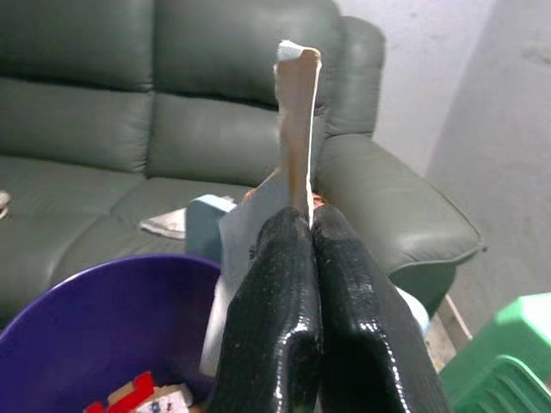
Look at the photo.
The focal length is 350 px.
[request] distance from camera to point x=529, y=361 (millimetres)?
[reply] 469 millimetres
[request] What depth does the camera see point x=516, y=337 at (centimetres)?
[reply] 48.8 centimetres
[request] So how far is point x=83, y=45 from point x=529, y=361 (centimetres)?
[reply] 120.7 centimetres
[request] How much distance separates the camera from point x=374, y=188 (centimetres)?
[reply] 83.7 centimetres
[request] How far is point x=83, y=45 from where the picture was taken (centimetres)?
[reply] 97.4 centimetres
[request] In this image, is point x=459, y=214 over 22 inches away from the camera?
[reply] Yes
